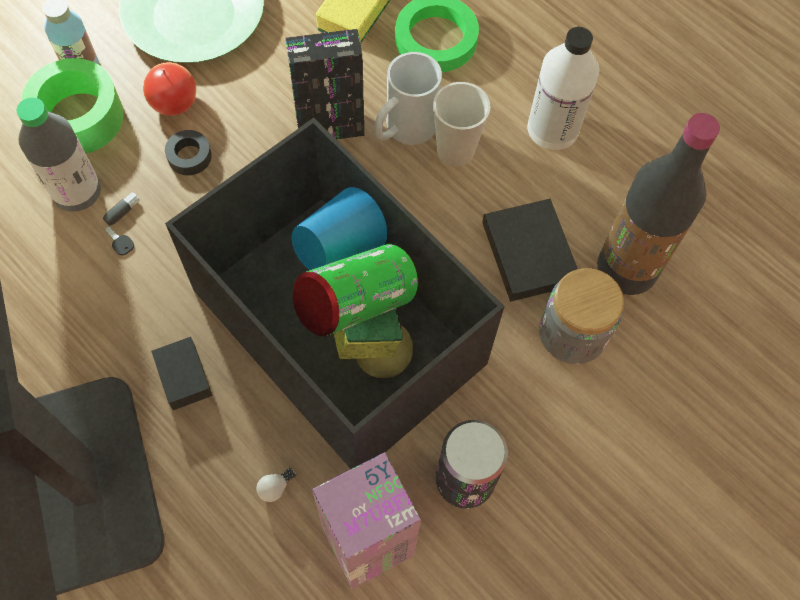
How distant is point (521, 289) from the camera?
1.14 meters

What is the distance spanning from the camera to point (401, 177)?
1222 millimetres

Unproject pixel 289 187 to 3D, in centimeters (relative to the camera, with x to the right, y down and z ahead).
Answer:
(-12.9, -13.1, 112.1)

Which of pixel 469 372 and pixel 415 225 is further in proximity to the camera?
pixel 469 372

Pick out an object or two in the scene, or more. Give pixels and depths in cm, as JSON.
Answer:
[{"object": "cup", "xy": [340, 229], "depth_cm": 101.4}, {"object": "can", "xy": [354, 289], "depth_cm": 93.4}]

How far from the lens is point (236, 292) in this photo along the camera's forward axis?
1149mm

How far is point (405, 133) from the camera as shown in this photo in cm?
122.1

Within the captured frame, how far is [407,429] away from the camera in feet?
3.51

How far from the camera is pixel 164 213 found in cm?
119.4

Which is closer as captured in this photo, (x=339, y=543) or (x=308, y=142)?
(x=339, y=543)

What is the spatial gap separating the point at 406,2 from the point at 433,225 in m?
0.35

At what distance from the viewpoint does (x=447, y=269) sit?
3.323 feet

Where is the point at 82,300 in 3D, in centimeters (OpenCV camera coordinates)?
(-37.8, 0.1, 114.5)

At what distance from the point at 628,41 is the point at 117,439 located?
844mm

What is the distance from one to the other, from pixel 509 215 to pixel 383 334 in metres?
0.27

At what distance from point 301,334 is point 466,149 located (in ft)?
1.00

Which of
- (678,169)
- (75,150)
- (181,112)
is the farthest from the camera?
(181,112)

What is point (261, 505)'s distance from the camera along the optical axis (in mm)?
1050
